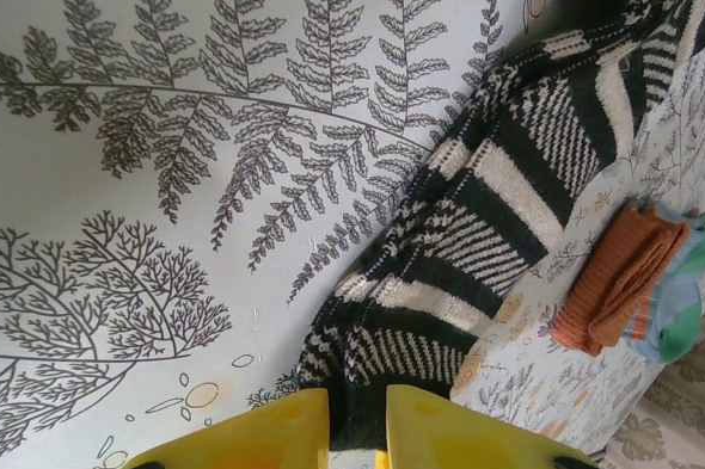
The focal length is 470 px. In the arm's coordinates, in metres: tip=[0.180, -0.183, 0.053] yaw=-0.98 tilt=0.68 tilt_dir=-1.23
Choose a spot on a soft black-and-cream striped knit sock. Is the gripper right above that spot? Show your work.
Soft black-and-cream striped knit sock: pixel (400, 322)
Going straight down, the gripper lands at: (258, 300)
Offset right in the image ~ 0.039 m
Offset up in the image ~ -0.021 m
Image right, in the arm's axes = (cos(yaw), sin(yaw)) = (cos(-0.98), sin(-0.98)) = (0.557, -0.830)
Image up, in the arm's axes = (-sin(yaw), cos(yaw)) = (0.830, 0.557)
Move = offset right * image right + offset up * image up = 0.039 * (0.557, -0.830) + (-0.021) * (0.830, 0.557) = (0.004, -0.044) m
New position = tip + move = (0.180, -0.183) + (0.004, -0.044) = (0.184, -0.227) m
Distance to move = sqrt(0.004**2 + (-0.044)**2) = 0.044 m
Lined up (within 0.02 m)? 0.044 >= 0.02, so no
